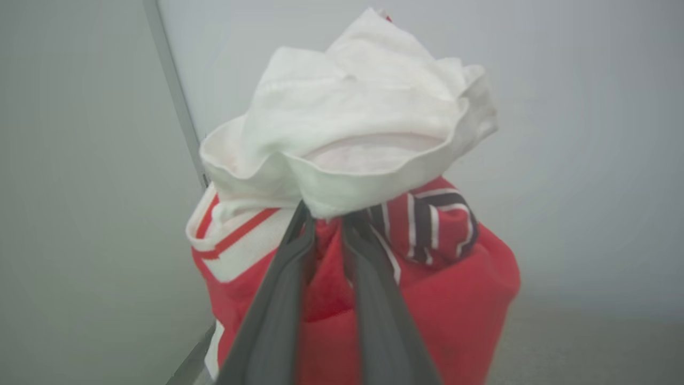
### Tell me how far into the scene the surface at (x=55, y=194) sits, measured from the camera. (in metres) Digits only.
0.377

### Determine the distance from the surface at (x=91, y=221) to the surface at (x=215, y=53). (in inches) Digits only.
15.8

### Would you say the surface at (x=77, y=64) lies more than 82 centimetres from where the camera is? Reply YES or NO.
NO

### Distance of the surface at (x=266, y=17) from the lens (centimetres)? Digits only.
49.2

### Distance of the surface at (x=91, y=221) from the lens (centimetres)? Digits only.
42.7

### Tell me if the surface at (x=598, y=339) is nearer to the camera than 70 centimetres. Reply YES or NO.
YES

